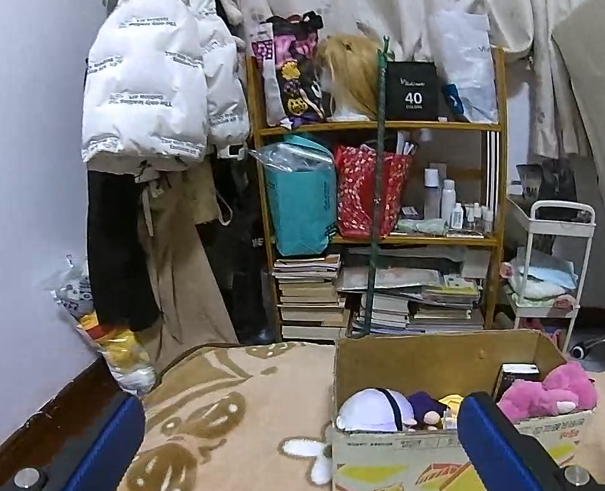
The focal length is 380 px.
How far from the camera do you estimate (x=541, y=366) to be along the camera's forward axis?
1.147 ft

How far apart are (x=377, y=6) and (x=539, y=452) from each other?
1.259 metres

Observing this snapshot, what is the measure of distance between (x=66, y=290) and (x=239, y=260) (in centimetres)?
55.4

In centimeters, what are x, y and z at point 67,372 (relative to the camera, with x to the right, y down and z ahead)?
(-77.1, 39.4, 101.5)

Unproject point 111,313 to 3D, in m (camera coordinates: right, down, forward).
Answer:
(-0.536, 0.180, 0.954)

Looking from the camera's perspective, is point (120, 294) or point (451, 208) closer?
point (120, 294)

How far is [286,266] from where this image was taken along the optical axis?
109.0cm

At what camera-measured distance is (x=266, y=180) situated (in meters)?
1.026

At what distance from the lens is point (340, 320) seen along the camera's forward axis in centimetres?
113.4

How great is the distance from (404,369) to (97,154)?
656mm

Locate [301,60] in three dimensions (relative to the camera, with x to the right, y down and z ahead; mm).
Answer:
(-2, -505, 942)

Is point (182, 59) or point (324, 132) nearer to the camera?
point (182, 59)

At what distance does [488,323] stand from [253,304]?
29.79 inches

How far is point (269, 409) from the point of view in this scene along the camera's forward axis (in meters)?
0.437

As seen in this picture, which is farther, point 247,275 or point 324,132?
point 247,275

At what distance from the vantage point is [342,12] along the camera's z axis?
1.038 m

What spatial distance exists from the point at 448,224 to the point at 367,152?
0.325m

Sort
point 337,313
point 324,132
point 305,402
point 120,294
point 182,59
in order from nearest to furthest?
point 305,402, point 182,59, point 120,294, point 324,132, point 337,313

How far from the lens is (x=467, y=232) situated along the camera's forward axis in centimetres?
102.5

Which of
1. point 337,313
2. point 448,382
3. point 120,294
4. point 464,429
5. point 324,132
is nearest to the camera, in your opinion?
point 464,429

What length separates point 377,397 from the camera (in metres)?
0.301

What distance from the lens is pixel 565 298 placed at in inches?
31.20

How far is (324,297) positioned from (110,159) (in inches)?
27.85
